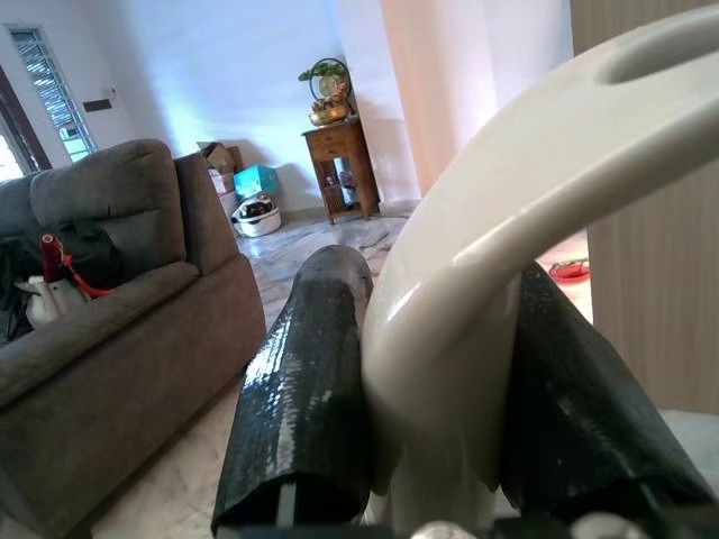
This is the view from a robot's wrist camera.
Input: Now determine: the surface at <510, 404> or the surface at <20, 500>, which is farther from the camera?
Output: the surface at <20, 500>
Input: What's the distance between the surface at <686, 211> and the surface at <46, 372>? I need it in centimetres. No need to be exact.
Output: approx. 131 cm
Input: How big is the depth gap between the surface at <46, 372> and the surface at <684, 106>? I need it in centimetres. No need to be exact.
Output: approx. 90 cm
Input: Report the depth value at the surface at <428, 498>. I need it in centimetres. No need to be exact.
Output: approx. 7 cm
